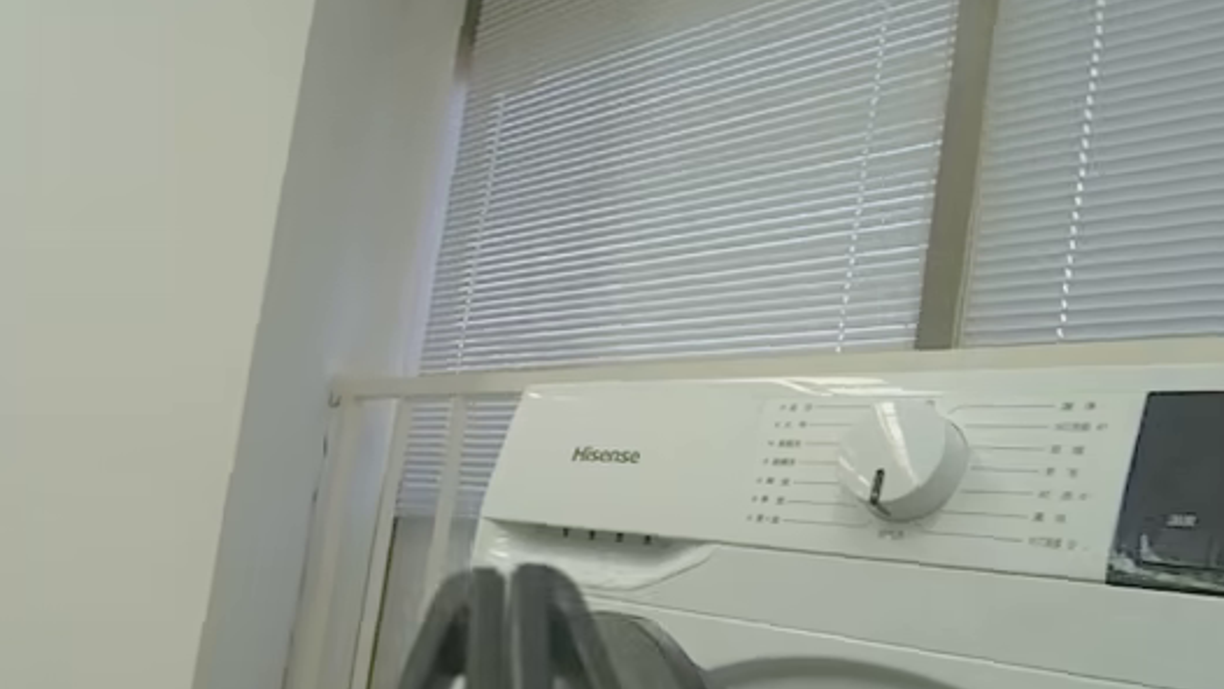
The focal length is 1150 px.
- How wide should I open the fingers to get around the knob?
- Approximately 0.06 meters.
- Checking: how far is the white railing at (343, 664) from my camera right now?
- Approximately 1.96 meters.
